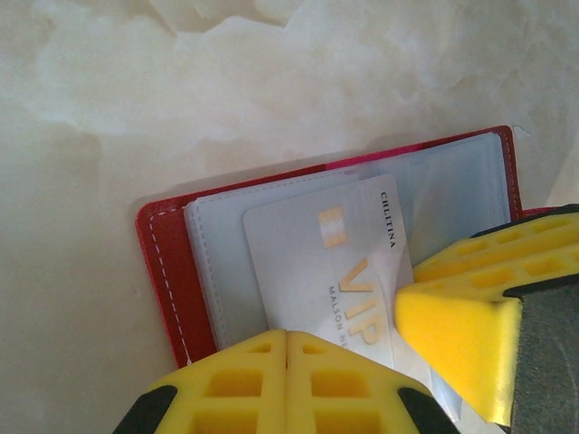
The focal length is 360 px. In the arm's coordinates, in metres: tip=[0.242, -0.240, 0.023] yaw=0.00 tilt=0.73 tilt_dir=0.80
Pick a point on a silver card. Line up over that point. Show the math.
Silver card: at (308, 262)
Spot straight below the gripper: (265, 338)
Offset right in the picture ~ 0.009 m
Offset up in the picture ~ 0.022 m
Picture right, in the arm's axes = (cos(yaw), sin(yaw)) = (cos(0.00), sin(0.00)) = (1.000, 0.000)
Picture up, in the arm's axes = (-sin(yaw), cos(yaw)) = (0.000, 1.000)
Move = offset right * picture right + offset up * picture up = 0.009 * (1.000, 0.000) + 0.022 * (0.000, 1.000) = (0.009, 0.022) m
Target = tip + move = (0.242, -0.240) + (0.009, 0.022) = (0.251, -0.218) m
Distance to move = sqrt(0.009**2 + 0.022**2) = 0.024 m
Already lined up (within 0.02 m)? 0.024 >= 0.02, so no
